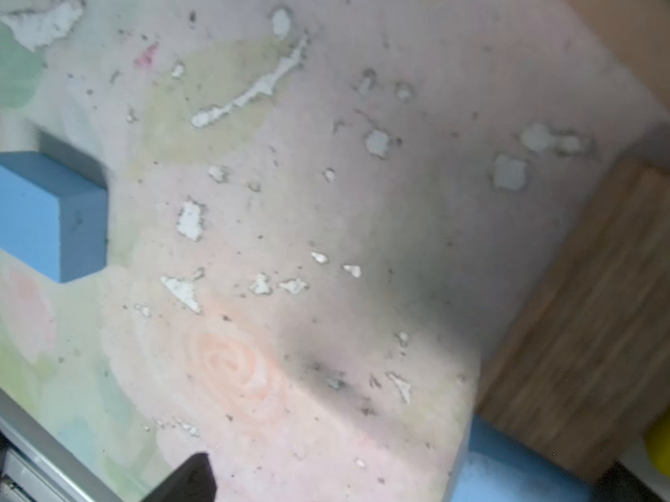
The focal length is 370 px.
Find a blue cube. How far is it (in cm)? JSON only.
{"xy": [47, 207], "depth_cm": 10.7}
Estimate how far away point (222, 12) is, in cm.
9.0
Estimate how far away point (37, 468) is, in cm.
18.9
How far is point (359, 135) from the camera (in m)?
0.089
